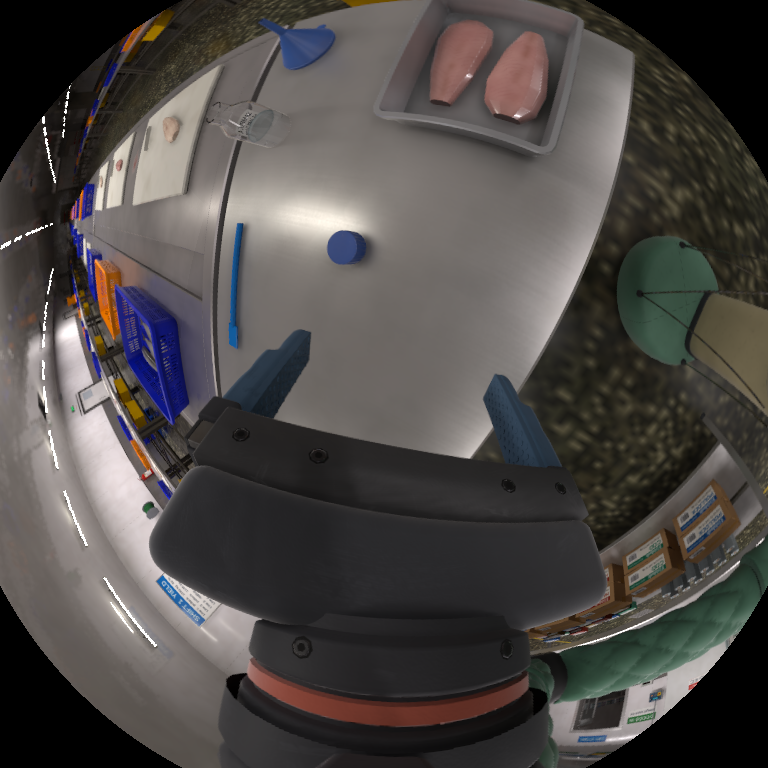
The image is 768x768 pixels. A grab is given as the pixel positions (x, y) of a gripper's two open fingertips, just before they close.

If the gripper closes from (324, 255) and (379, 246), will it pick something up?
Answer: Yes

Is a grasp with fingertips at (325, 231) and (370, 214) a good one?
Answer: No

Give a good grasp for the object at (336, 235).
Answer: [[348, 271], [352, 224]]

